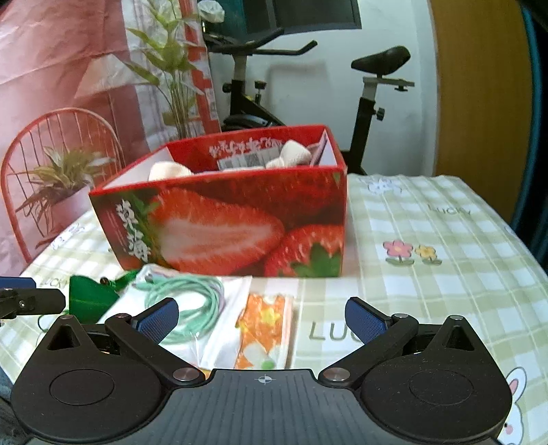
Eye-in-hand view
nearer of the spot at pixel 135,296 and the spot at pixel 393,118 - The spot at pixel 135,296.
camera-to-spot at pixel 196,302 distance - 0.254 m.
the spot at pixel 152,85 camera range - 0.724 m.
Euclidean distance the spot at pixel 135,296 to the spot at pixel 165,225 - 0.088 m.
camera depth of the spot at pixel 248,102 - 1.059 m.
